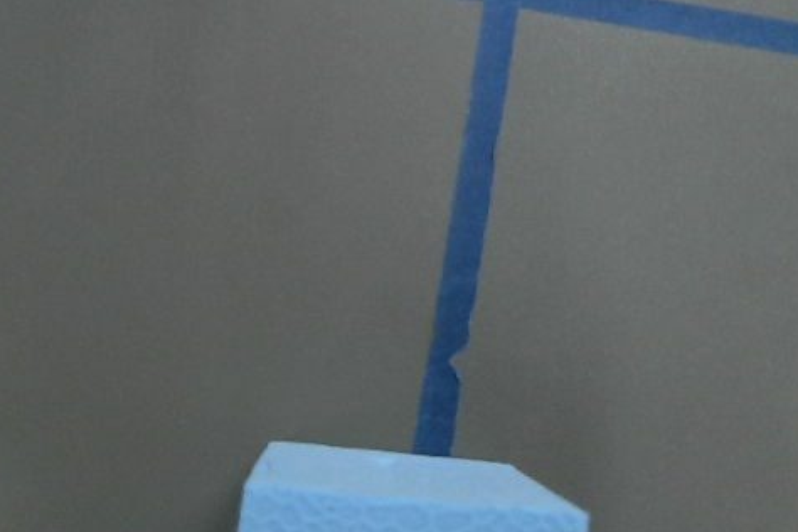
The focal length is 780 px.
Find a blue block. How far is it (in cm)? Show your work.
Location: (344, 519)
Edges: (241, 516), (586, 516)
Size in pixels = 586 - 241 = 345 px
True size ≈ 6.5 cm
Depth = focal length × true size / size in pixels = 780 × 6.5 / 345 = 14.7 cm
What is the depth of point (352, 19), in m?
0.223
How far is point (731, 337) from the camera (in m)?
0.207
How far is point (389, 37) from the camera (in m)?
0.222
